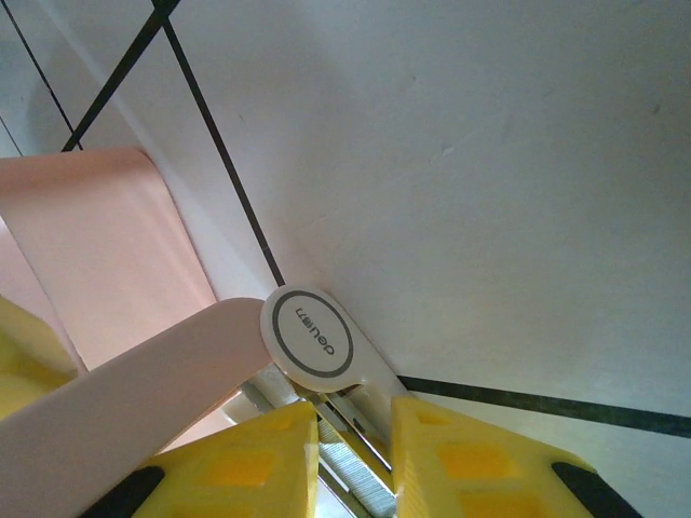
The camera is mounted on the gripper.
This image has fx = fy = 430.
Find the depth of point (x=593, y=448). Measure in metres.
0.074 m
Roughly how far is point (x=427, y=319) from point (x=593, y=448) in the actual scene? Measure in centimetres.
3.6 cm
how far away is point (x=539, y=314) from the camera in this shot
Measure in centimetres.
7.0 cm
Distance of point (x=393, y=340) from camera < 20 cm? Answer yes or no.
yes
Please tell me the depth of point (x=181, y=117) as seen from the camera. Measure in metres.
0.115 m
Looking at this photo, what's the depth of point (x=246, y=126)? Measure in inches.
3.9 in
